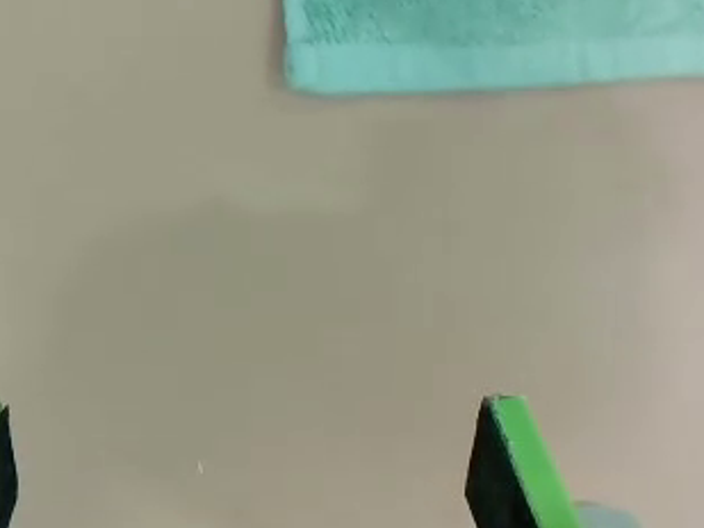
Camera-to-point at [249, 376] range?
32.3 cm
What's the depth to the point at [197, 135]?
27.2 cm
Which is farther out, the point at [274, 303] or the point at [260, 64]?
the point at [274, 303]
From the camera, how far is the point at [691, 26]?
30.7 cm
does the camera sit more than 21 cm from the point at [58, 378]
yes
